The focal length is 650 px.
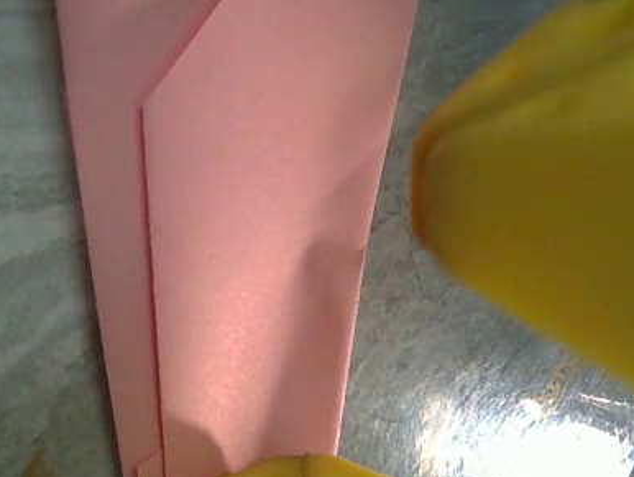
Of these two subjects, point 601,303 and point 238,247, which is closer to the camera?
point 601,303

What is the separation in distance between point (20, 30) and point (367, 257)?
0.064 m

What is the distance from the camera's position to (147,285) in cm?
7.4

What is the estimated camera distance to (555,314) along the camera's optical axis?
0.065 meters

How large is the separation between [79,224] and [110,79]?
1.6cm

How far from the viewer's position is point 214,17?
0.077m

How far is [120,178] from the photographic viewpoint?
2.76 inches

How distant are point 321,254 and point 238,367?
0.070 ft

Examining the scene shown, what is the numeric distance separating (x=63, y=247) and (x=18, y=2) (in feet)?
0.080

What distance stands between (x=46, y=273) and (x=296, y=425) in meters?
0.045

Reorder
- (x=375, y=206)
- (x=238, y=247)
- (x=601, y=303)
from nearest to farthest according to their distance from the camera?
(x=601, y=303) → (x=238, y=247) → (x=375, y=206)

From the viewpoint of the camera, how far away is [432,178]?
0.227 feet

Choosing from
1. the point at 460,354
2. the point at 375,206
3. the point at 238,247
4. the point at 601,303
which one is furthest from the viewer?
the point at 460,354

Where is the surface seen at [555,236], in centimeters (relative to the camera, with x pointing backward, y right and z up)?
(-6.2, 2.3, 0.0)

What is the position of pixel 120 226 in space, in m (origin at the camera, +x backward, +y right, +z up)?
(-0.071, -0.022, 0.001)

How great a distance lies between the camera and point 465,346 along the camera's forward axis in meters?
0.137

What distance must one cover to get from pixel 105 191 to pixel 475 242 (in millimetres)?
40

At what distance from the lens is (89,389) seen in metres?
0.071

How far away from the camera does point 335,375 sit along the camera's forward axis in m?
0.102

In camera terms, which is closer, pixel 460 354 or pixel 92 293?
pixel 92 293

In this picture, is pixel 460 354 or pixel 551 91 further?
pixel 460 354

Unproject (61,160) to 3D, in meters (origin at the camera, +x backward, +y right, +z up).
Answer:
(-0.066, -0.027, 0.008)

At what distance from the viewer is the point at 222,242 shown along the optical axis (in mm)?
81
